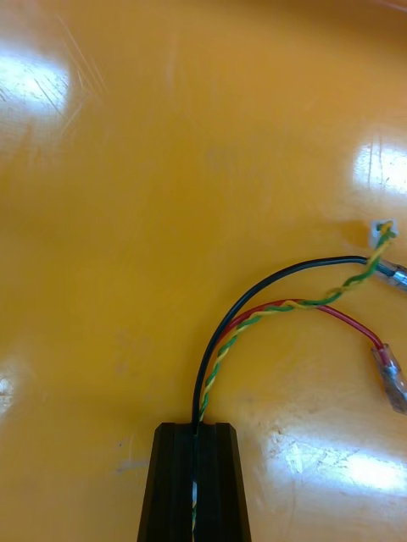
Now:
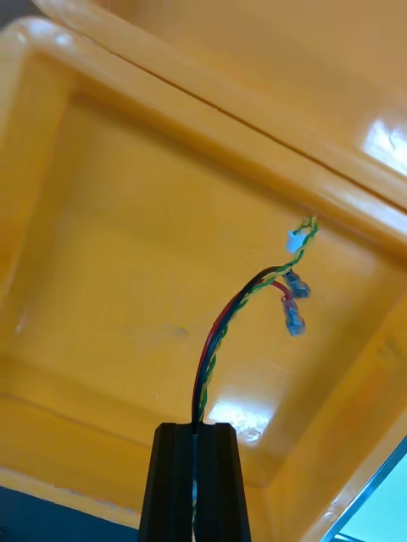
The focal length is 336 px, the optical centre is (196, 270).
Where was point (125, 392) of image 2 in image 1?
out of view
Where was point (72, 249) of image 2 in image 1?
out of view
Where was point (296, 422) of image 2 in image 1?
out of view
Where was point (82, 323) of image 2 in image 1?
out of view
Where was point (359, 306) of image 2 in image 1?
out of view
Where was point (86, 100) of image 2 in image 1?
out of view
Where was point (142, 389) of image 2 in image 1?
out of view
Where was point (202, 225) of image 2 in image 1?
[142, 148]
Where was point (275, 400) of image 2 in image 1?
out of view
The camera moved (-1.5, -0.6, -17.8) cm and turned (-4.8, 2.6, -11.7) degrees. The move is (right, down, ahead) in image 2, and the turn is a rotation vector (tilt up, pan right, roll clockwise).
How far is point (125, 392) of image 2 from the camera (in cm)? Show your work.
Match in image 1: out of view, so can't triangulate
Depth by eye ≈ 30.5 cm
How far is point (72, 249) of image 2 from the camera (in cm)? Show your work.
Match in image 1: out of view, so can't triangulate
Depth by eye ≈ 26.3 cm
